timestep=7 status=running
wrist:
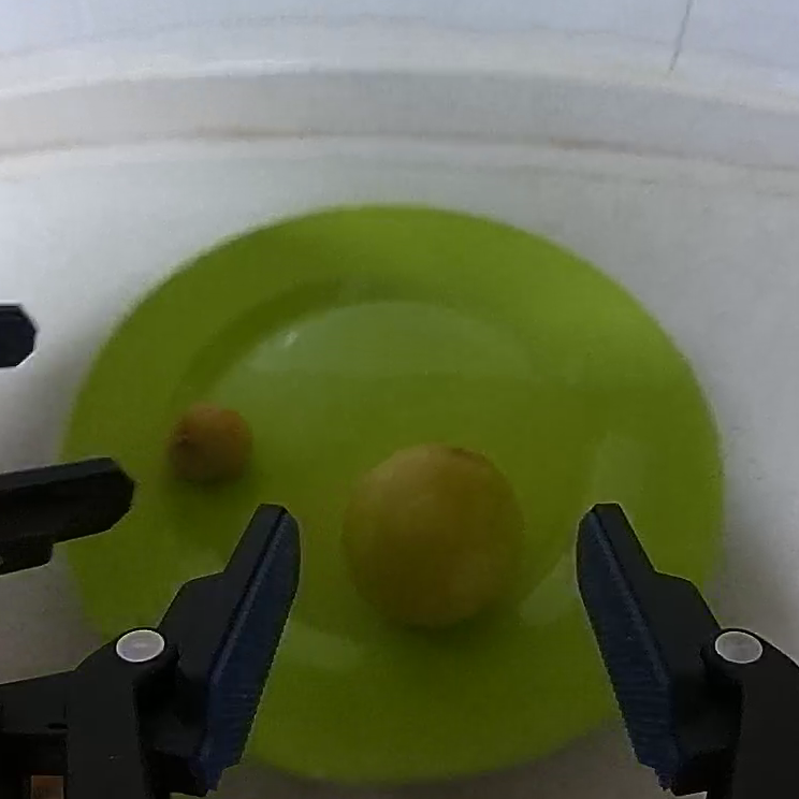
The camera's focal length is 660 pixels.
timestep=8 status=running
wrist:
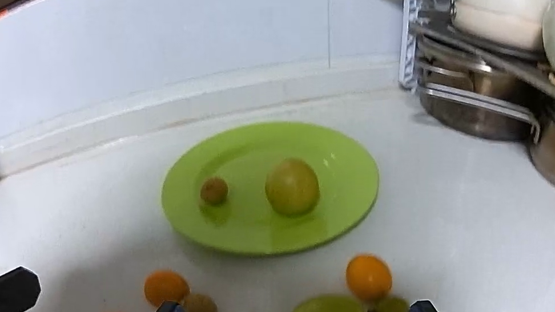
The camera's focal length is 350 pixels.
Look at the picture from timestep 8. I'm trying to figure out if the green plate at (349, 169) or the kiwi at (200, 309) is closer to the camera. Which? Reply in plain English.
Of the two, the green plate at (349, 169) and the kiwi at (200, 309), the one nearest the camera is the kiwi.

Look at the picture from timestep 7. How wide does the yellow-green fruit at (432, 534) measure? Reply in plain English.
To grasp the yellow-green fruit at (432, 534), the gripper must open about 49 millimetres.

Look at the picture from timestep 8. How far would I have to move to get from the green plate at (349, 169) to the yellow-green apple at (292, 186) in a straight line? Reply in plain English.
Taking depth into account, the green plate at (349, 169) and the yellow-green apple at (292, 186) are 88 millimetres apart.

